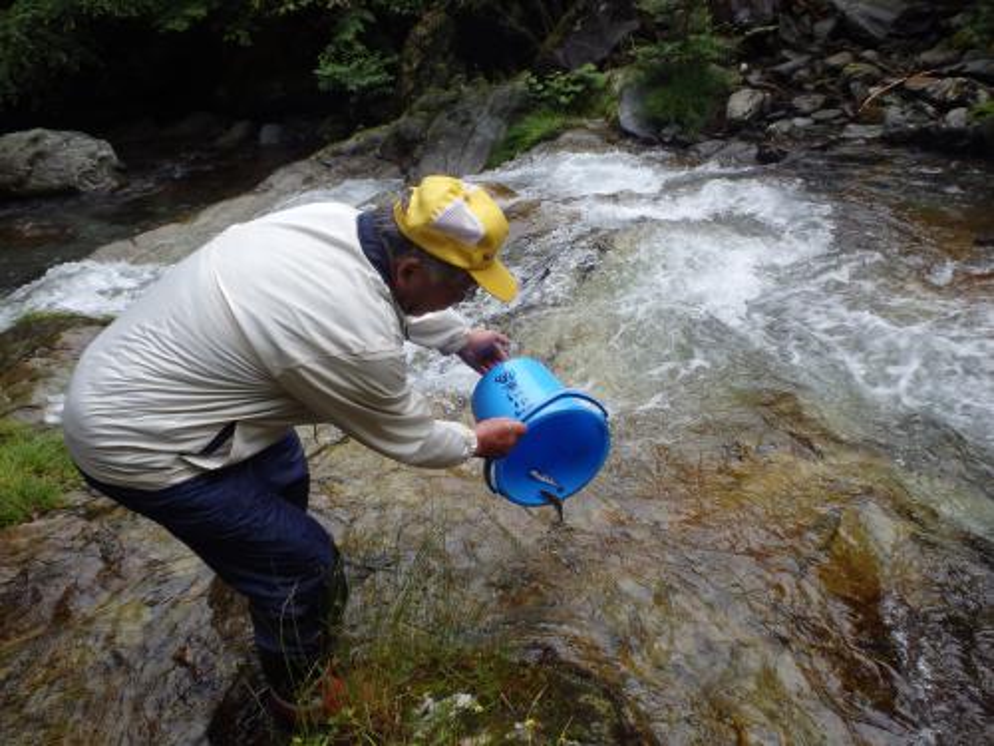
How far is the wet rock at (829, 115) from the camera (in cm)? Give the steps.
Endpoints: (810, 116), (844, 114)
True size ≈ 34.3 cm
Size in pixels = sqrt((844 - 810)^2 + (116 - 114)^2) = 34 px
Focal length ≈ 800 px
Depth = focal length * true size / size in pixels = 800 * 34.3 / 34 = 807.1 cm
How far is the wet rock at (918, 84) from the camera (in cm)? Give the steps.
Endpoints: (902, 86), (939, 80)
True size ≈ 36.9 cm
Size in pixels = sqrt((939 - 902)^2 + (86 - 80)^2) = 37 px
Depth = focal length * true size / size in pixels = 800 * 36.9 / 37 = 797.8 cm
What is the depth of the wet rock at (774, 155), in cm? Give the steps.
Endpoints: (755, 153), (788, 155)
True size ≈ 31.3 cm
Size in pixels = sqrt((788 - 755)^2 + (155 - 153)^2) = 33 px
Depth = focal length * true size / size in pixels = 800 * 31.3 / 33 = 758.8 cm
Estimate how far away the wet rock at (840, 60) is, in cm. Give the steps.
Endpoints: (825, 66), (854, 55)
True size ≈ 33.3 cm
Size in pixels = sqrt((854 - 825)^2 + (66 - 55)^2) = 31 px
Depth = focal length * true size / size in pixels = 800 * 33.3 / 31 = 859.4 cm
